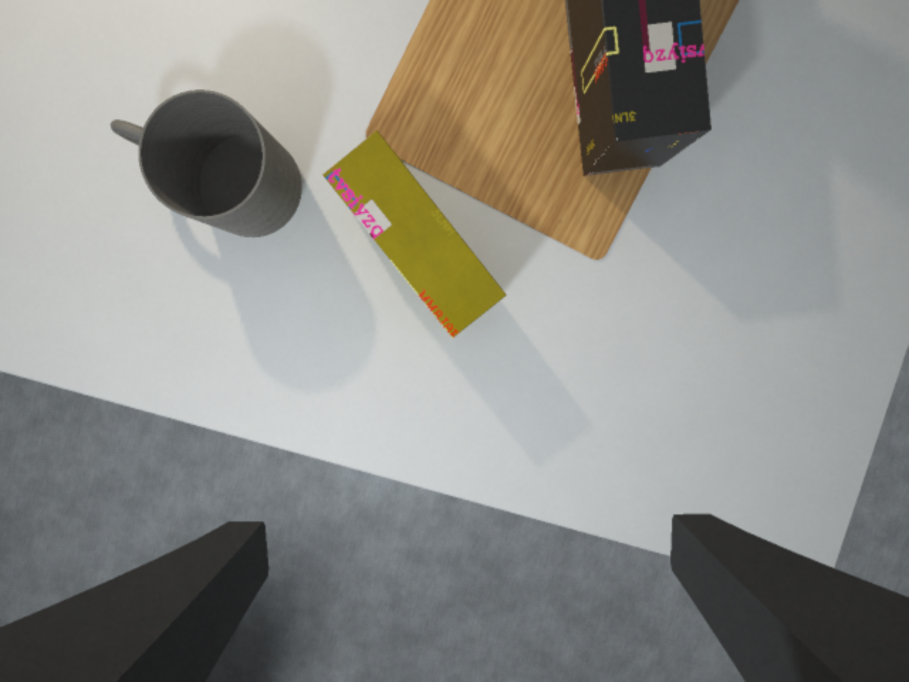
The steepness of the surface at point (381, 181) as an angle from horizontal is 0 degrees.
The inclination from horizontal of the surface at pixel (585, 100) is 90 degrees.
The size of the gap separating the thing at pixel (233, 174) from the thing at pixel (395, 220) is 34 mm.
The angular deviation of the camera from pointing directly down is 3 degrees.
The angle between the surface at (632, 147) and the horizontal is 90 degrees.
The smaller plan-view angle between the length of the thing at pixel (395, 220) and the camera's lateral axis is 52 degrees.
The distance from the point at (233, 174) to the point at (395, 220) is 161 mm.
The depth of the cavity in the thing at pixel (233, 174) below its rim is 75 mm.
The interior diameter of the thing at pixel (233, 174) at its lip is 82 mm.
